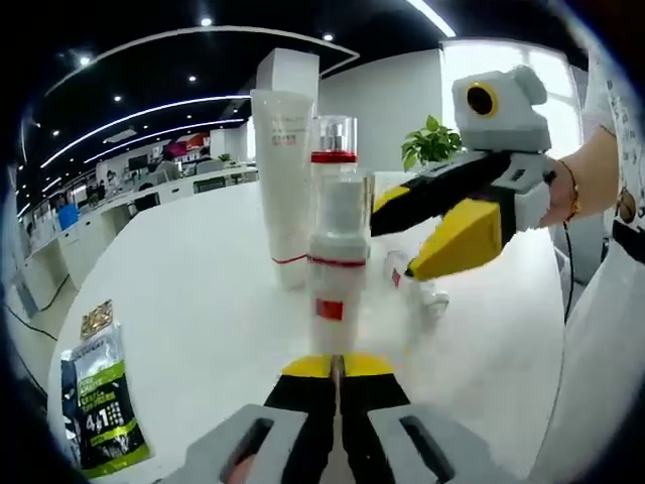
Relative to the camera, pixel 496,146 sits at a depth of 0.106 m.
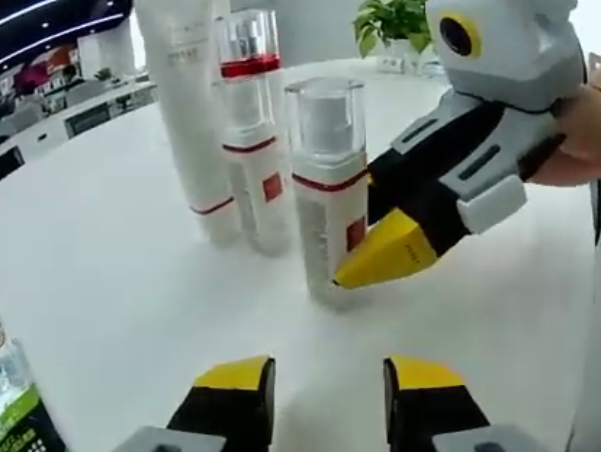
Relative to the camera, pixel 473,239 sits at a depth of 0.208 m.
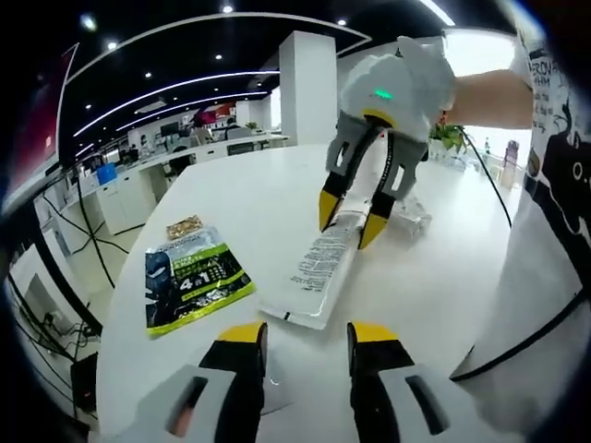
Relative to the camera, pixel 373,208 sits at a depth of 0.181 m.
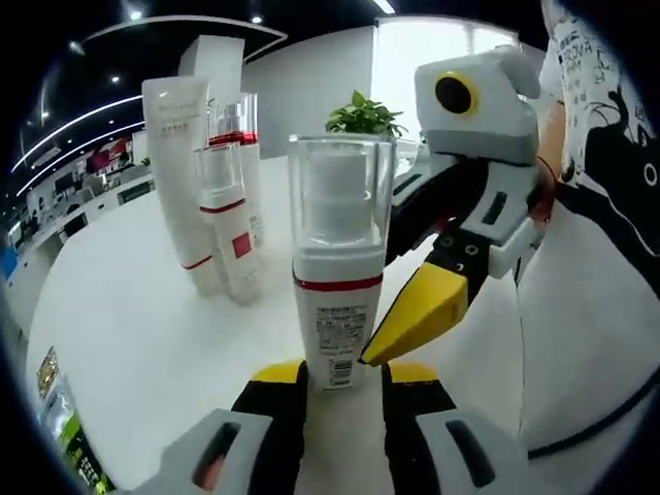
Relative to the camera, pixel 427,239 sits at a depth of 0.269 m.
